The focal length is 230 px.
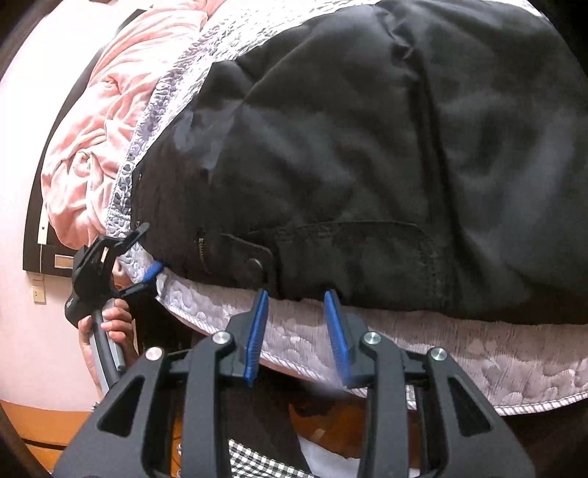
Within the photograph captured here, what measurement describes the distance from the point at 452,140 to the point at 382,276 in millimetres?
70

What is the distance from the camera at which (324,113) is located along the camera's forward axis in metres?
0.11

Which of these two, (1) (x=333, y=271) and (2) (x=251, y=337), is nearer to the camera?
(2) (x=251, y=337)

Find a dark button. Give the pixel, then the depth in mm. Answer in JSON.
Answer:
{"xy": [254, 264], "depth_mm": 141}

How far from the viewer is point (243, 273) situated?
15.4cm

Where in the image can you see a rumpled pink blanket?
(110, 110)

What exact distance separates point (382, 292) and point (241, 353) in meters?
0.07

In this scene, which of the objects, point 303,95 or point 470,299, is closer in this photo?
point 470,299

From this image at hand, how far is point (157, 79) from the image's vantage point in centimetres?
41.5

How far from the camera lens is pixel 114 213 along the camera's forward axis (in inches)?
15.01

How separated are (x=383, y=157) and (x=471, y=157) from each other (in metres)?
0.04

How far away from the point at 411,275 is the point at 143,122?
63.4 cm

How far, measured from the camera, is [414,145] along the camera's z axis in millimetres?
84

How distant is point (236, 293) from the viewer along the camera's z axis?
196 mm

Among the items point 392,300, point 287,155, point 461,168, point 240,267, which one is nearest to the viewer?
point 461,168

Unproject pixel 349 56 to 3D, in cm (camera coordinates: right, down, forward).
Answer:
(3.0, -10.2, 9.1)

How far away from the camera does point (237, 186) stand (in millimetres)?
144

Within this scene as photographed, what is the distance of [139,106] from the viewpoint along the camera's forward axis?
1.327 feet

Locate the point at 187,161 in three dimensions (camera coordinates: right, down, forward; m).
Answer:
(-0.105, -0.078, 0.192)
